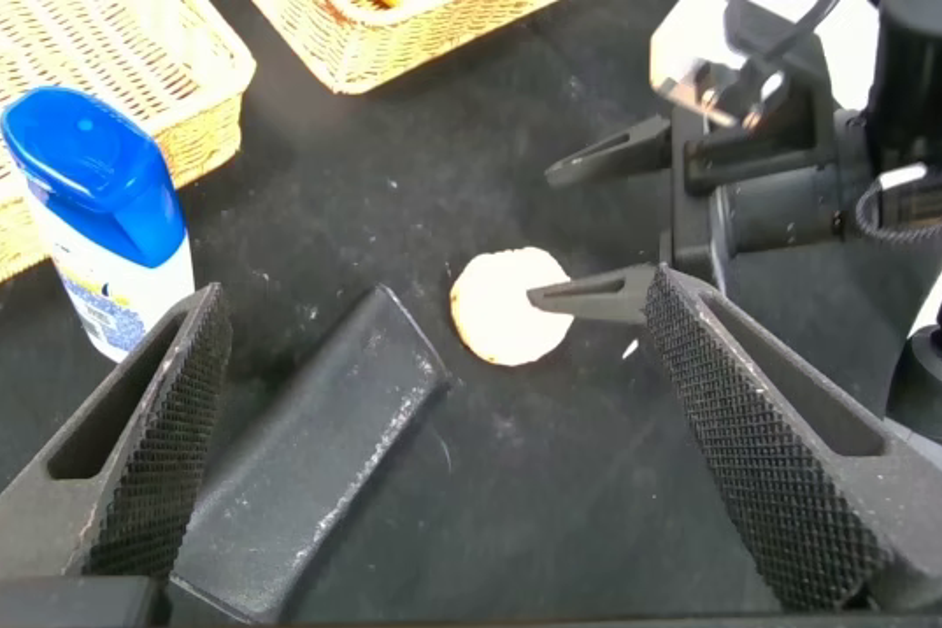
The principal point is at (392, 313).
With the camera at the origin and axes x right, y down, z forward, what are the coordinates of the blue-capped bottle in m? Answer: (-0.084, -0.031, 0.165)
